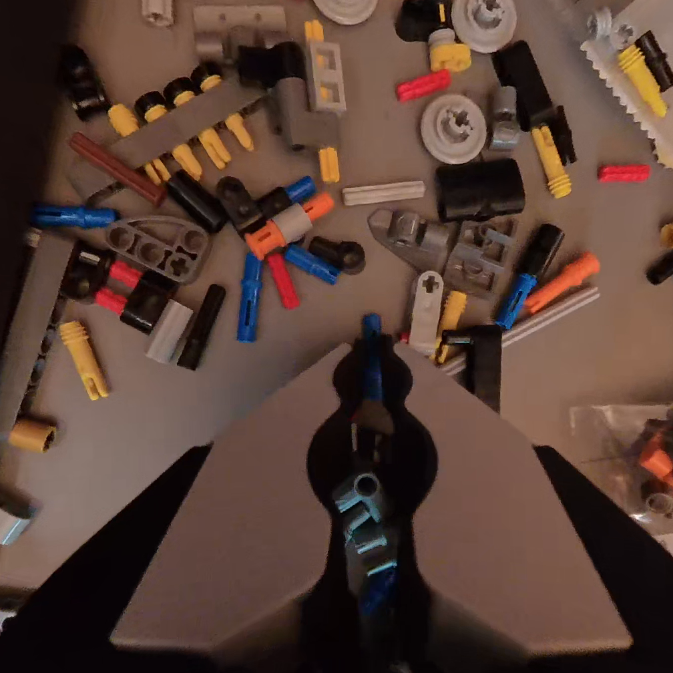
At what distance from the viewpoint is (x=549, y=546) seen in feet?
0.233

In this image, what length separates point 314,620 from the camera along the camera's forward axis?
6.7 centimetres

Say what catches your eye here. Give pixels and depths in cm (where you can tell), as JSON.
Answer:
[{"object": "blue pin", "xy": [372, 344]}, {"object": "desk", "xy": [177, 420], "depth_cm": 15.0}]

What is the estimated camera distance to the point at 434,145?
15.6 centimetres

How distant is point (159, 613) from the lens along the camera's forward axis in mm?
65

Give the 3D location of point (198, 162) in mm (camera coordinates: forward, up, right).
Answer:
(153, 45, -36)

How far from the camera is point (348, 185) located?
0.157m

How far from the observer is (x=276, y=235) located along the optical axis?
140 millimetres

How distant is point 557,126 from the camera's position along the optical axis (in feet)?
0.520

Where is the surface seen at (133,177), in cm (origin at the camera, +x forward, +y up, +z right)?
(14.1, 3.7, -4.9)

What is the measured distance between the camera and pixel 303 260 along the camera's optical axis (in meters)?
0.150
